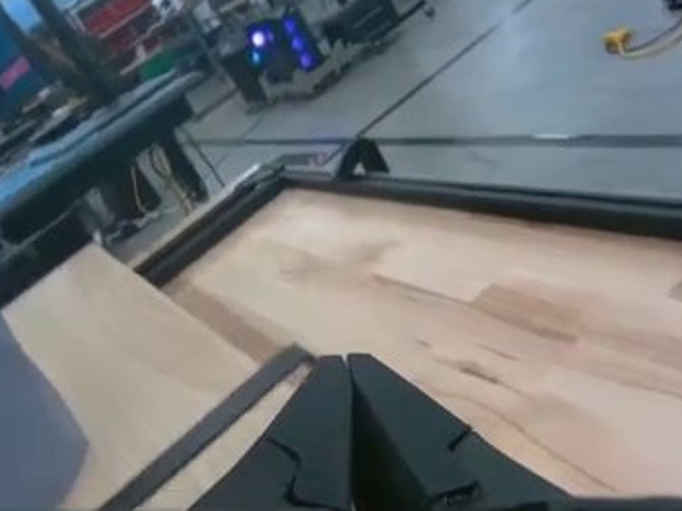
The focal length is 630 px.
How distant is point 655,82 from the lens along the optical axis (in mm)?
2540

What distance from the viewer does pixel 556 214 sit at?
49.1 cm

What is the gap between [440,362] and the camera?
0.42 m

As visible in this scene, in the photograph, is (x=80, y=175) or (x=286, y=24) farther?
(x=286, y=24)

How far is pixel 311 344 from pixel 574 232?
0.21 metres

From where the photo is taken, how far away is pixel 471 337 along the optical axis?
432 mm

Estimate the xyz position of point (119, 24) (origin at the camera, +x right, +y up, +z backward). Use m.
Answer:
(-1.713, 1.782, -4.750)

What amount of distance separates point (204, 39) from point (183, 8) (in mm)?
281

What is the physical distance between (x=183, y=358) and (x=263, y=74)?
4958mm

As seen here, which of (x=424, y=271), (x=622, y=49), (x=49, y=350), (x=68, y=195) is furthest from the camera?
(x=622, y=49)

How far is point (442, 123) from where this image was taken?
3208 mm

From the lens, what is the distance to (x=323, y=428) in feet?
0.25

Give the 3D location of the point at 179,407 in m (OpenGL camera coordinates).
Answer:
(-0.064, -0.060, -0.243)

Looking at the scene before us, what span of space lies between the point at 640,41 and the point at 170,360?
10.195ft

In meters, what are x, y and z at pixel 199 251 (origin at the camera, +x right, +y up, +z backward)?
(-0.184, 0.005, -0.803)

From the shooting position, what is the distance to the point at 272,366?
0.18 metres

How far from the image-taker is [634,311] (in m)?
0.39

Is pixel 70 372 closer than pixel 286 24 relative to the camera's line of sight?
Yes

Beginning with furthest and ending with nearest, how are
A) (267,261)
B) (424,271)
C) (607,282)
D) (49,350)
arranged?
(267,261) → (424,271) → (607,282) → (49,350)

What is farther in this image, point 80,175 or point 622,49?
point 622,49

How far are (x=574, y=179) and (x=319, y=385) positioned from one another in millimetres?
2315

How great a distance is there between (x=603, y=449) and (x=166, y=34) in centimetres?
512.9

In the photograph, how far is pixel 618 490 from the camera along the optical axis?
0.972ft
